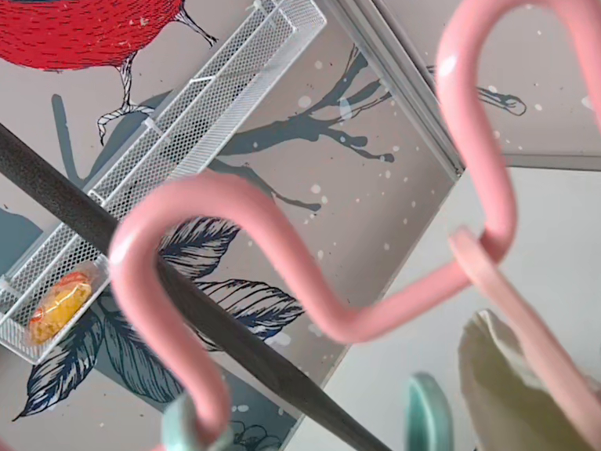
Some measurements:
[request] please estimate depth for the surface at (6, 264)
I need it in mm.
[reply] 593 millimeters
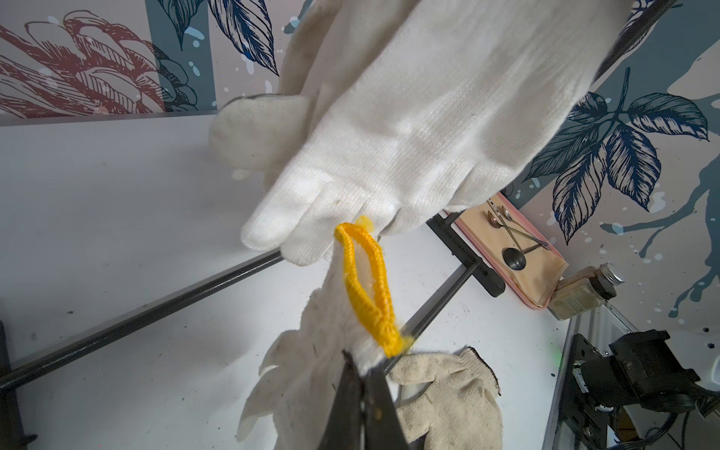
[request] please estimate depth for the surface at (100, 326)
I need it in mm.
[reply] 238 millimeters
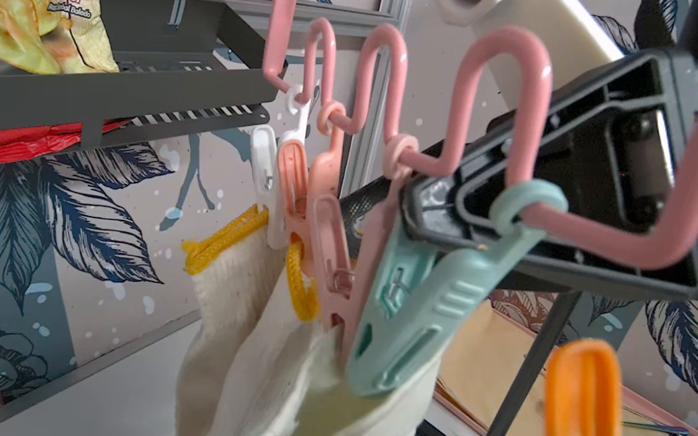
[request] please estimate depth for the surface at (247, 60)
I need it in mm.
[reply] 446 millimeters
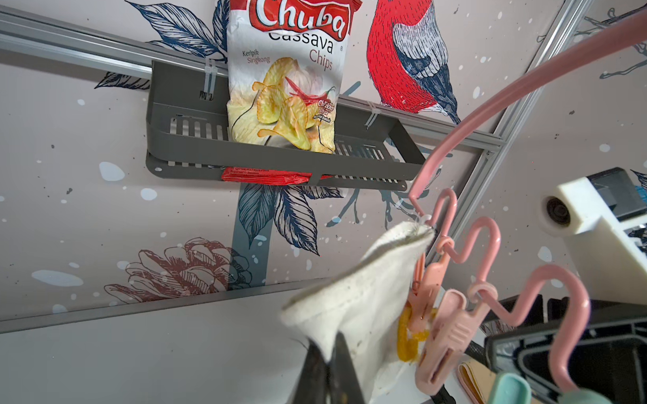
[request] please estimate depth for the surface at (94, 367)
I need it in mm.
[reply] 407 millimeters
